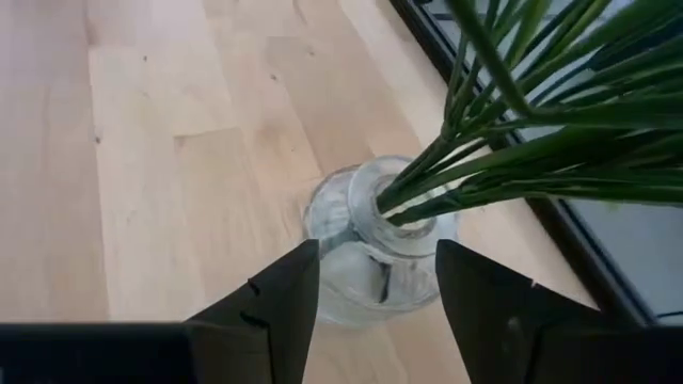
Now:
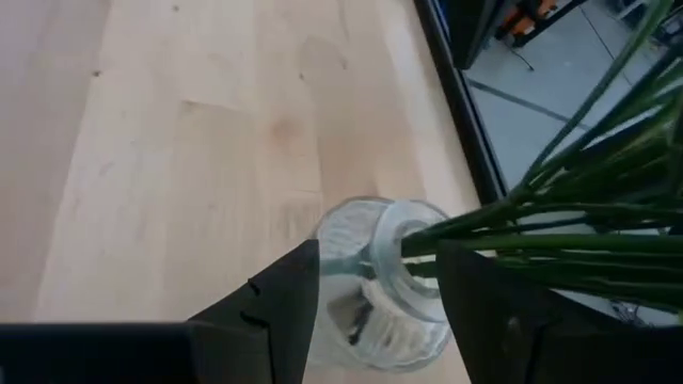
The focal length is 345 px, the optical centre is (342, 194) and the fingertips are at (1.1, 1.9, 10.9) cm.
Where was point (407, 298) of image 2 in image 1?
[398, 249]
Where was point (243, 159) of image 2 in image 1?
[241, 169]
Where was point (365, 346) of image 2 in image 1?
[395, 295]
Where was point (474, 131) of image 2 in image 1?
[451, 62]
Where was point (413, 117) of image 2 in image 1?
[390, 75]
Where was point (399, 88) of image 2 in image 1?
[370, 51]
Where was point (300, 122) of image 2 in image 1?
[284, 118]
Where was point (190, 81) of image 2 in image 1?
[175, 118]
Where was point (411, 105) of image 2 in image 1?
[385, 63]
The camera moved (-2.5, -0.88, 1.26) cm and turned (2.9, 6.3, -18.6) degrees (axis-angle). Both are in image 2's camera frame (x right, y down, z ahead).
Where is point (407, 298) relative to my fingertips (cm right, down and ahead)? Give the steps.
In image 1: (398, 249)
Lens distortion: small
With the camera's turn undone = (398, 249) rotated by (-2.9, -6.3, 18.6) degrees = (337, 275)
Disparity in x = 337 − 407 = -70 px
Pixels from centre = 337 − 342 = -5 px
Depth = (focal length × move right − pixels from centre × move ahead) / disparity = (345 × (-2.5) − (-5) × 1.26) / (-70) = (-862.5 − (-6.3)) / (-70) = -856.2 / (-70) = 12.2 cm
Right of the camera = (x − centre x) × depth / focal length = (407 − 342) × 12.2 / 345 = 2.3 cm
Down from the camera = (y − centre y) × depth / focal length = (298 − 194) × 12.2 / 345 = 3.7 cm
Offset = (right, down, depth) − fingertips = (2.3, 3.7, 12.2) − (1.1, 1.9, 10.9) = (1.2, 1.8, 1.3) cm
Is that point where the fingertips would close? no
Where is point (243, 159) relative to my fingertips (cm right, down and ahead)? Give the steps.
In image 1: (241, 169)
Lens distortion: small
With the camera's turn undone = (241, 169) rotated by (-2.9, -6.3, 18.6) degrees = (211, 147)
Disparity in x = 211 − 243 = -32 px
Pixels from centre = 211 − 342 = -131 px
Depth = (focal length × move right − pixels from centre × move ahead) / disparity = (345 × (-2.5) − (-131) × 1.26) / (-32) = (-862.5 − (-165.06)) / (-32) = -697.44 / (-32) = 21.8 cm
Right of the camera = (x − centre x) × depth / focal length = (243 − 342) × 21.8 / 345 = -6.3 cm
Down from the camera = (y − centre y) × depth / focal length = (159 − 194) × 21.8 / 345 = -2.2 cm
Offset = (right, down, depth) − fingertips = (-6.3, -2.2, 21.8) − (1.1, 1.9, 10.9) = (-7.4, -4.1, 10.9) cm
Is that point where the fingertips would close? no
